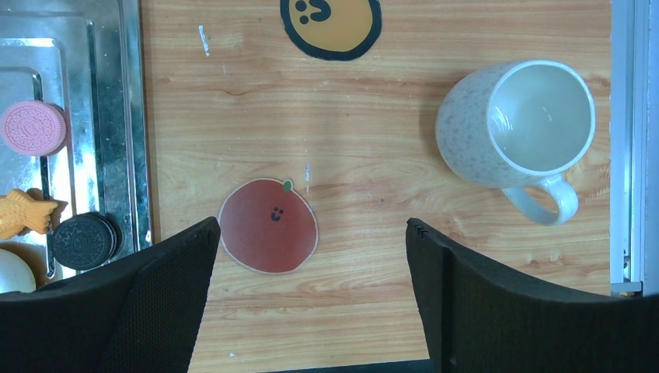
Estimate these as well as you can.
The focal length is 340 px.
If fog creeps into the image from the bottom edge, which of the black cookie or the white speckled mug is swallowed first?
The black cookie.
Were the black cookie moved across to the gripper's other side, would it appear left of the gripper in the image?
No.
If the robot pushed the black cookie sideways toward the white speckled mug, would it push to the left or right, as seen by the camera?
Right.
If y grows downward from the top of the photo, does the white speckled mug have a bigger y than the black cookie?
No.
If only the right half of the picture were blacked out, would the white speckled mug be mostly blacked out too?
Yes.
